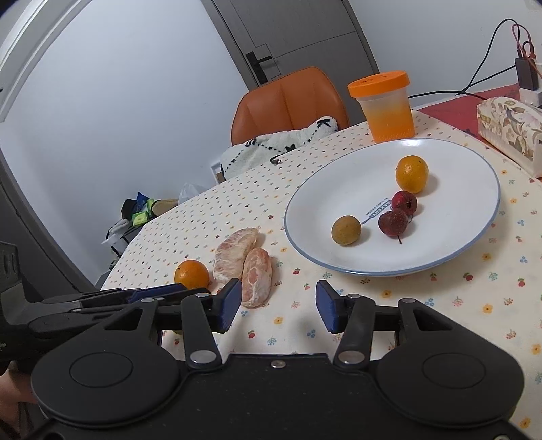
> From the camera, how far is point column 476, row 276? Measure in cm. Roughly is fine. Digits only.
14
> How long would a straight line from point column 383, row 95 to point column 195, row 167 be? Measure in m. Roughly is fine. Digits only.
1.70
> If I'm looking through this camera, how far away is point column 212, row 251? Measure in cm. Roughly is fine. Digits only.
34
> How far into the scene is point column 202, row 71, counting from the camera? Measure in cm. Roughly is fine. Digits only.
144
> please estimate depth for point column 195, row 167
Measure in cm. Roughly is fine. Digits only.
181
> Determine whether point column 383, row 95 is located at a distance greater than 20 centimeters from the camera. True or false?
True.
